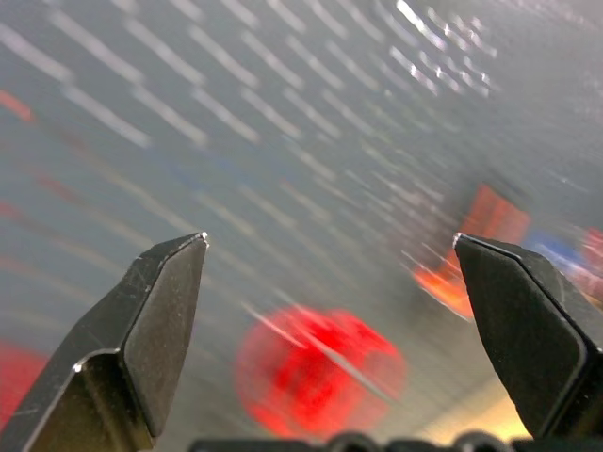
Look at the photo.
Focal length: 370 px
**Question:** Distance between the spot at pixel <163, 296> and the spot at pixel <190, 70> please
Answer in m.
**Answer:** Roughly 0.124 metres.

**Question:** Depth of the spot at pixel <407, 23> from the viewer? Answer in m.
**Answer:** Roughly 0.220 metres.

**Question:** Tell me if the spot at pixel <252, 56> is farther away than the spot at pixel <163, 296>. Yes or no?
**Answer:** Yes.

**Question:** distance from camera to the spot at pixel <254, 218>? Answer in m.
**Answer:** Roughly 0.206 metres.

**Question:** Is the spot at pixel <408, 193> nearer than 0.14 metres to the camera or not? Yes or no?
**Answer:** No.

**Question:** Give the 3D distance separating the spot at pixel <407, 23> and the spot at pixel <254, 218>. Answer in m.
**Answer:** Roughly 0.148 metres.

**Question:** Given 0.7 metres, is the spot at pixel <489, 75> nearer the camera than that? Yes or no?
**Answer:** Yes.

